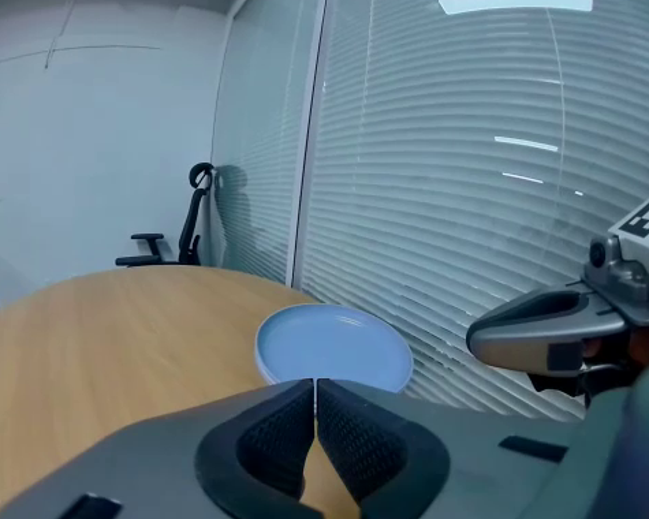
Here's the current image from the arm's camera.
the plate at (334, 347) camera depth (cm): 36
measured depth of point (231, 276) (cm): 63
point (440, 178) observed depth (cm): 35
